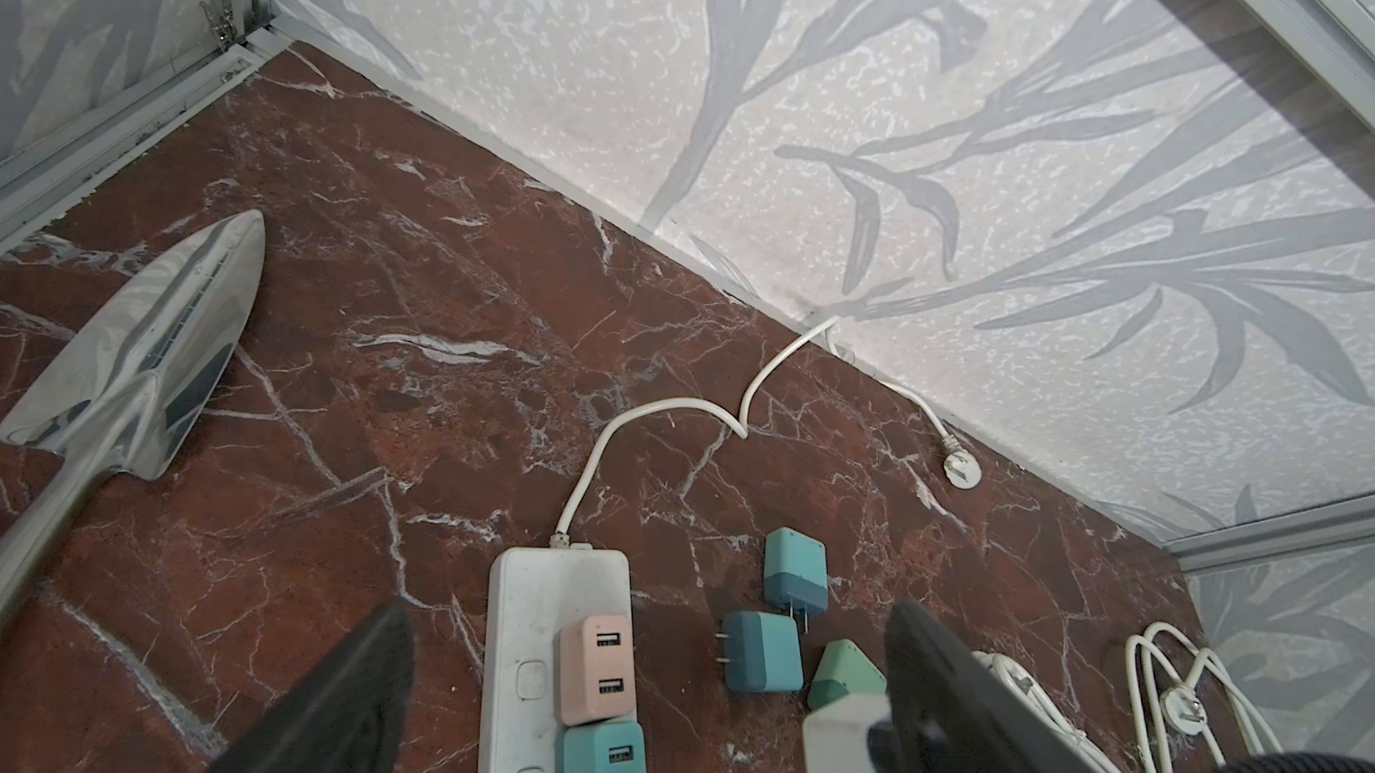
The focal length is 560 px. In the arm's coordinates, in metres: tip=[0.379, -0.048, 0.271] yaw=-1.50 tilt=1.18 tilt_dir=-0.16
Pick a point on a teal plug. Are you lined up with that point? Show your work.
Teal plug: pixel (759, 660)
Spot straight below the gripper: (396, 728)
Gap right in the picture ≈ 0.205 m
Gap up in the picture ≈ 0.036 m
Picture right, in the arm's axes = (cos(yaw), sin(yaw)) = (cos(-1.50), sin(-1.50)) = (0.071, -0.997)
Picture up, in the arm's axes = (-sin(yaw), cos(yaw)) = (0.997, 0.071)
Move = gap right * picture right + gap up * picture up = 0.205 * (0.071, -0.997) + 0.036 * (0.997, 0.071) = (0.050, -0.202) m
Target = tip + move = (0.379, -0.048) + (0.050, -0.202) = (0.429, -0.250) m
Distance to move = sqrt(0.050^2 + (-0.202)^2) = 0.208 m
Lined up (within 0.02 m)? 0.208 >= 0.02, so no
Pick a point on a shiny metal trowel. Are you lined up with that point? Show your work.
Shiny metal trowel: pixel (110, 407)
Spot straight below the gripper: (396, 728)
Gap right in the picture ≈ -0.167 m
Gap up in the picture ≈ 0.119 m
Picture right, in the arm's axes = (cos(yaw), sin(yaw)) = (cos(-1.50), sin(-1.50)) = (0.071, -0.997)
Picture up, in the arm's axes = (-sin(yaw), cos(yaw)) = (0.997, 0.071)
Move = gap right * picture right + gap up * picture up = -0.167 * (0.071, -0.997) + 0.119 * (0.997, 0.071) = (0.107, 0.175) m
Target = tip + move = (0.379, -0.048) + (0.107, 0.175) = (0.486, 0.127) m
Distance to move = sqrt(0.107^2 + 0.175^2) = 0.205 m
Lined up (within 0.02 m)? 0.205 >= 0.02, so no
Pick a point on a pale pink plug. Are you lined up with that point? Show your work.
Pale pink plug: pixel (598, 642)
Spot straight below the gripper: (396, 728)
Gap right in the picture ≈ 0.072 m
Gap up in the picture ≈ 0.030 m
Picture right, in the arm's axes = (cos(yaw), sin(yaw)) = (cos(-1.50), sin(-1.50)) = (0.071, -0.997)
Picture up, in the arm's axes = (-sin(yaw), cos(yaw)) = (0.997, 0.071)
Move = gap right * picture right + gap up * picture up = 0.072 * (0.071, -0.997) + 0.030 * (0.997, 0.071) = (0.035, -0.070) m
Target = tip + move = (0.379, -0.048) + (0.035, -0.070) = (0.414, -0.118) m
Distance to move = sqrt(0.035^2 + (-0.070)^2) = 0.078 m
Lined up (within 0.02 m)? 0.078 >= 0.02, so no
